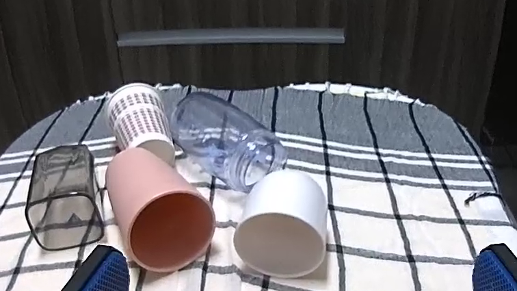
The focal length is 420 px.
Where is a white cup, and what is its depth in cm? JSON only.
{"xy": [284, 223], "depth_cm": 29.1}
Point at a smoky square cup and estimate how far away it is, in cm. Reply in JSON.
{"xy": [62, 196], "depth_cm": 32.2}
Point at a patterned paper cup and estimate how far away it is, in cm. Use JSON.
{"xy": [139, 117], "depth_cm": 42.5}
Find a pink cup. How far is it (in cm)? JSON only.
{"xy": [161, 213], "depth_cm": 34.6}
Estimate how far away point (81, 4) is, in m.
0.970
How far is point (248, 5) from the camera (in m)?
0.996
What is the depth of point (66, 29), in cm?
100.3
